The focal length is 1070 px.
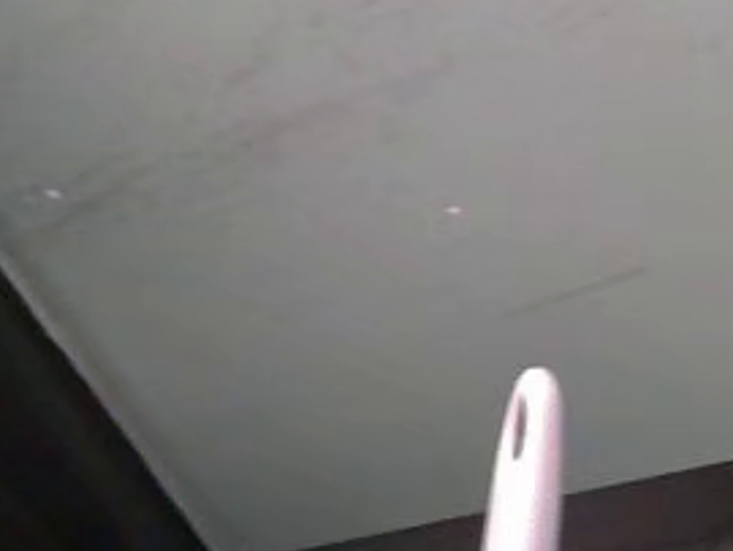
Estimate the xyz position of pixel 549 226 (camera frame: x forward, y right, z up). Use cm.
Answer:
(74.8, 12.9, 3.5)

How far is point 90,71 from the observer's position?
2.718 feet

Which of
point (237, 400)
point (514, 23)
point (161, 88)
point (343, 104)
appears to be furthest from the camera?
point (237, 400)

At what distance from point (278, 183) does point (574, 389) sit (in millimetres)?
273

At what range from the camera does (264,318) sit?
0.892 metres

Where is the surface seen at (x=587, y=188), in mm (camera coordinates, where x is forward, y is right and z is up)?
(722, 151, 60)

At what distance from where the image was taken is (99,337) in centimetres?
97.9

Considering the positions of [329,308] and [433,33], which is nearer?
[433,33]

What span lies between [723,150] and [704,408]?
0.678ft

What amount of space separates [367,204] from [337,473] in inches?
10.88

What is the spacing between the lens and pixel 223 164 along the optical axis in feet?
2.708

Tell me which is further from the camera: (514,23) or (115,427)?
(115,427)

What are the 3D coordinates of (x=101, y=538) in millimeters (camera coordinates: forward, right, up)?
(986, -234, -233)

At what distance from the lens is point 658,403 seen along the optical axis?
0.790 metres

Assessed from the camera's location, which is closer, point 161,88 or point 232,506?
point 161,88

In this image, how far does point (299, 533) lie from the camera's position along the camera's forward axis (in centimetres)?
101.3

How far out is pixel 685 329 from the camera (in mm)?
751

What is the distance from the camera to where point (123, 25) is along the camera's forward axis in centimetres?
79.5

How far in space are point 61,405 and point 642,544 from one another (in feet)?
2.163

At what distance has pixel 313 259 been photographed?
2.761ft

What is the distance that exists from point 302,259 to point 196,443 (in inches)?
9.88

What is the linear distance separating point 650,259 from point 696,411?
13.0cm

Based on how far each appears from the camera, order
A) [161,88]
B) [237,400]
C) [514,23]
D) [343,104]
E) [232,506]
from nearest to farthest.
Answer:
[514,23] < [343,104] < [161,88] < [237,400] < [232,506]
